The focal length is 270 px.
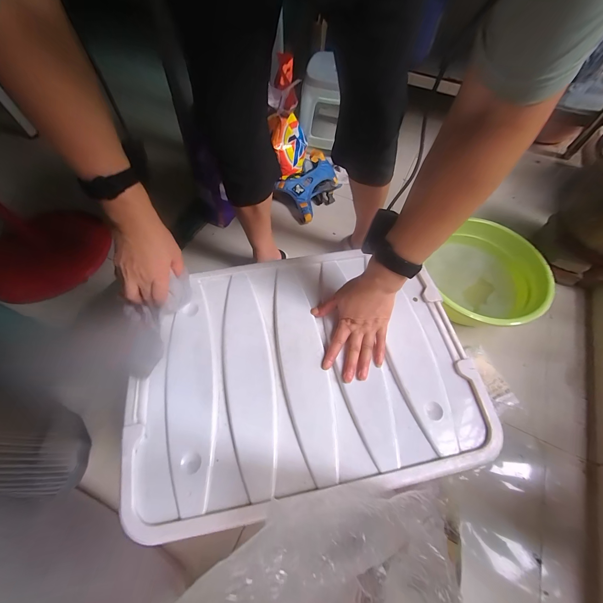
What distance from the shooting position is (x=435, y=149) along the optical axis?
0.29 m

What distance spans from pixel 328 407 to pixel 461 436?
193mm

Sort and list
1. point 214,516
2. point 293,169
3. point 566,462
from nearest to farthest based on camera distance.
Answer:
1. point 214,516
2. point 566,462
3. point 293,169

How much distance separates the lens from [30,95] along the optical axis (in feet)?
3.54

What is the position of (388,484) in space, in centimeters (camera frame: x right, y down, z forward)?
(11.7, 24.8, 36.7)

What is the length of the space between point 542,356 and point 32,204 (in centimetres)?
187.9

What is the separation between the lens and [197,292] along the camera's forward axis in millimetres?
498

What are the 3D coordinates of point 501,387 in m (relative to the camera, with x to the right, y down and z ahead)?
(0.507, 0.217, 0.686)

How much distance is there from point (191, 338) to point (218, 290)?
0.10 meters

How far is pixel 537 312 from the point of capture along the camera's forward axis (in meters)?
0.74

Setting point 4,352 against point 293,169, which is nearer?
point 4,352

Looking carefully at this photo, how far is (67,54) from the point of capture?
0.26m

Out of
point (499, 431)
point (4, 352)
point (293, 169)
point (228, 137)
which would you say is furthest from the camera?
point (293, 169)

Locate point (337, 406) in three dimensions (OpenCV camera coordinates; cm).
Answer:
(5.5, 16.1, 41.3)

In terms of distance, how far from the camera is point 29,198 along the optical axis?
108.7 cm

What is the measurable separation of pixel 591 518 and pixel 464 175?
2.671 ft

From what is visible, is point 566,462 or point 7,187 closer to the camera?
point 566,462

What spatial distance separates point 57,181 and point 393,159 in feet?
4.59

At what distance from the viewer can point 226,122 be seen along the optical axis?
0.48 metres

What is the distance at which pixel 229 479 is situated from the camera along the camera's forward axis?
36.3cm

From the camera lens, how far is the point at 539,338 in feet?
2.64

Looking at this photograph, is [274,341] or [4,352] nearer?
[274,341]

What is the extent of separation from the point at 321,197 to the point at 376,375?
2.611 ft
